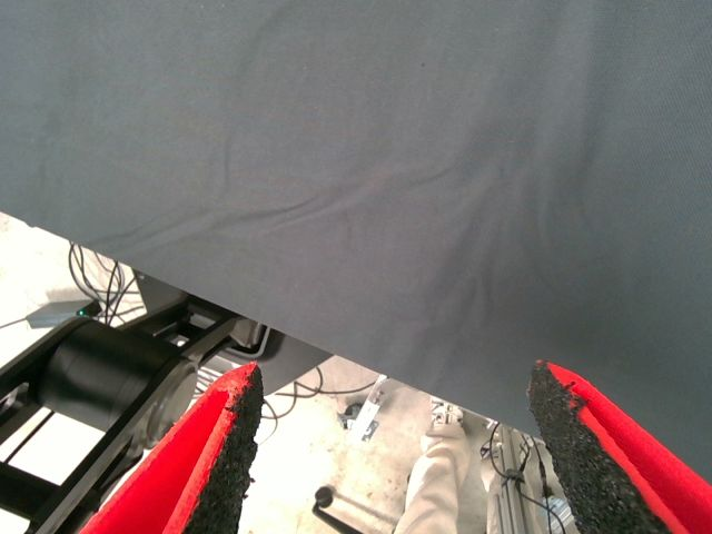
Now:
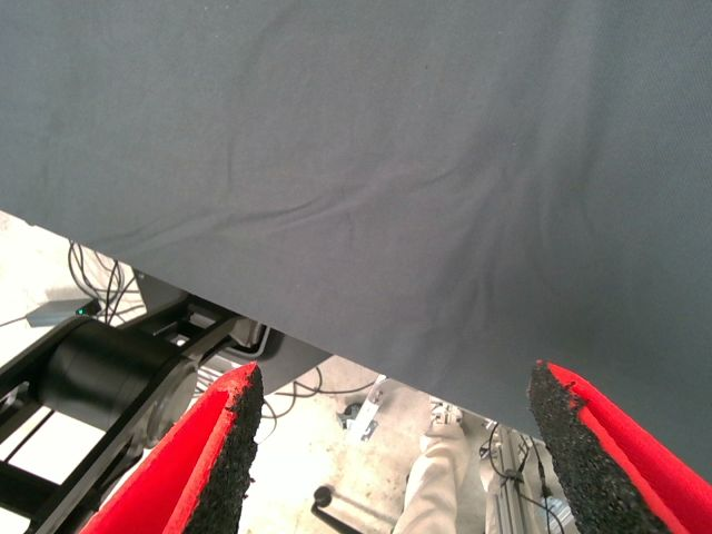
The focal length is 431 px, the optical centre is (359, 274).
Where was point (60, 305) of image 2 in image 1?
[61, 306]
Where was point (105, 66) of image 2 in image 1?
[101, 65]
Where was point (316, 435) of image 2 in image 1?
[317, 435]
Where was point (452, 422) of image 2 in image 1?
[453, 422]
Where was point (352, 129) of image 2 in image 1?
[349, 127]
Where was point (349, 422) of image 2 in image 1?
[350, 422]
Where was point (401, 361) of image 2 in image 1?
[399, 360]
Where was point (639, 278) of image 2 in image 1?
[637, 276]
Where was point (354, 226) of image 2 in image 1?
[351, 225]
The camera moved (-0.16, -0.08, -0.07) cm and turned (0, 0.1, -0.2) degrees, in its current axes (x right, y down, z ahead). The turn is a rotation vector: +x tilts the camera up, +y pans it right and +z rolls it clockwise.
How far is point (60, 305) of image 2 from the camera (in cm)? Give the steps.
In image 1: (61, 306)
Lens distortion: small
Without the rotation = (61, 306) rotated by (0, -0.1, 0.2) degrees = (60, 305)
Disparity in x = 60 - 60 = 0 px, too small to triangulate
Estimated depth ≈ 161.0 cm
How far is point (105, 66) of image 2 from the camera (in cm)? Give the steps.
In image 1: (101, 65)
Lens distortion: small
Without the rotation = (101, 65) rotated by (0, -0.1, 0.2) degrees = (101, 64)
Disparity in x = 101 - 105 = -4 px, too small to triangulate
Estimated depth ≈ 23.2 cm
